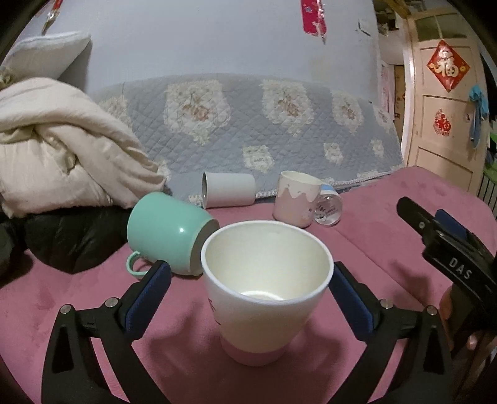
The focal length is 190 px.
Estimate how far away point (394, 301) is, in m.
0.19
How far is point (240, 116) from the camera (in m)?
0.50
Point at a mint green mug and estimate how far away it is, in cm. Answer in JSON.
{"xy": [168, 229], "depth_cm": 18.6}
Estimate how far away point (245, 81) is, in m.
0.48
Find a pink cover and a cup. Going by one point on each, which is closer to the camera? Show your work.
Pink cover: at (180, 350), depth ≈ 12.7 cm
Cup: at (221, 190), depth ≈ 37.6 cm
Comparison: 12.7 < 37.6
Closer to the camera: pink cover
